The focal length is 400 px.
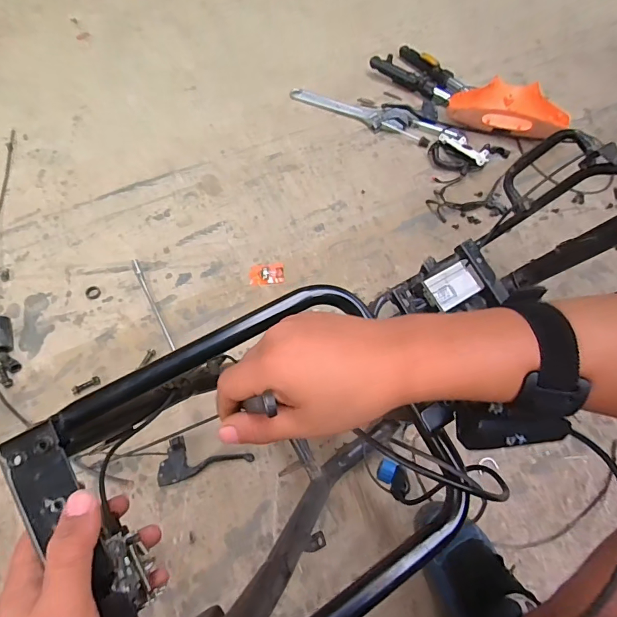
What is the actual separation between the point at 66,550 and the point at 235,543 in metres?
0.474

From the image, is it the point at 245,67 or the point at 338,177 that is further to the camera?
the point at 245,67

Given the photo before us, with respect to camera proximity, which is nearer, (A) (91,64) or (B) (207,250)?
(B) (207,250)

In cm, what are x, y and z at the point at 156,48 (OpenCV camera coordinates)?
(-49.9, -85.4, 130.0)

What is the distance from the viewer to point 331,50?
1.264 metres

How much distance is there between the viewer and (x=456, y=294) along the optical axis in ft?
2.397

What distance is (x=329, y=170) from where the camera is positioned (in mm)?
1037

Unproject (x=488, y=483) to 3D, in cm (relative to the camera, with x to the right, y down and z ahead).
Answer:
(30.7, 29.9, 67.4)

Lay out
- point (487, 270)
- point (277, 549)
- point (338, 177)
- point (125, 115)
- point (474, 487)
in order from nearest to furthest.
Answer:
point (474, 487), point (277, 549), point (487, 270), point (338, 177), point (125, 115)

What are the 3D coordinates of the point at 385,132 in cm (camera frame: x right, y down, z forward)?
(21.1, -48.5, 108.7)

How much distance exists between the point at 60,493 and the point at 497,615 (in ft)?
1.679

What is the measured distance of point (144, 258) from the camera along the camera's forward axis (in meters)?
0.899

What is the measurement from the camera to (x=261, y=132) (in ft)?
3.641

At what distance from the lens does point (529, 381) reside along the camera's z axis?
226mm

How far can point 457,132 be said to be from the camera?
3.471 feet

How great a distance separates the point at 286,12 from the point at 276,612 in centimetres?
175.5

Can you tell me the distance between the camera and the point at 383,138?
1078mm

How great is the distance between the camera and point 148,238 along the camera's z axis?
0.925 metres

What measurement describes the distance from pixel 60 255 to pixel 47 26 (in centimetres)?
104.6

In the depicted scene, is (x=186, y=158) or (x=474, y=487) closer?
(x=474, y=487)

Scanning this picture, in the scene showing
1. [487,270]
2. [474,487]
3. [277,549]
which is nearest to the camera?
[474,487]

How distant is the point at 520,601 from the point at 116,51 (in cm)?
170.3

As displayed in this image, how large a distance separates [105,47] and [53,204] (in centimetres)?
69.3
